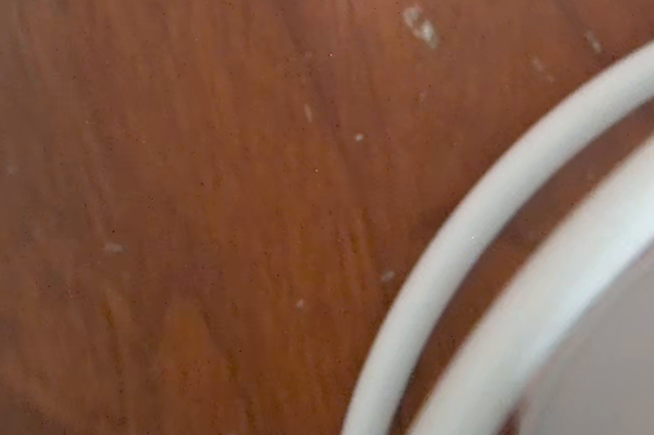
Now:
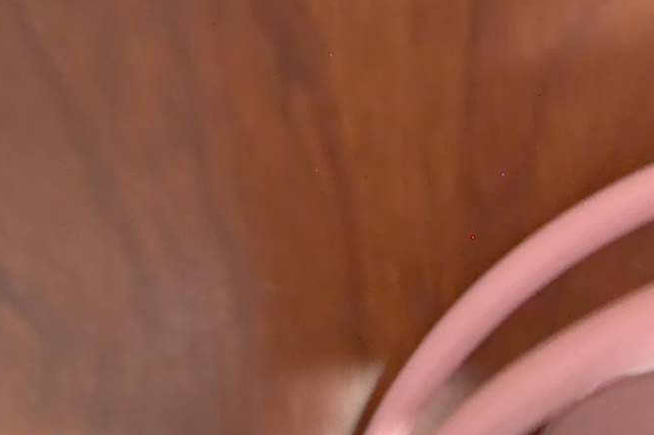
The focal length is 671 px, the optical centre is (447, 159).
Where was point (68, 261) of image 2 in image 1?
out of view
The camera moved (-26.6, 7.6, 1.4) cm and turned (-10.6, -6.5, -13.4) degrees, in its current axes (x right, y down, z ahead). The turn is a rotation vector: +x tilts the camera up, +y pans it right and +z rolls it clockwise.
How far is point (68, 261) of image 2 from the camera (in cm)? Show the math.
Same point in image 1: out of view, so can't triangulate
Depth ≈ 9.1 cm
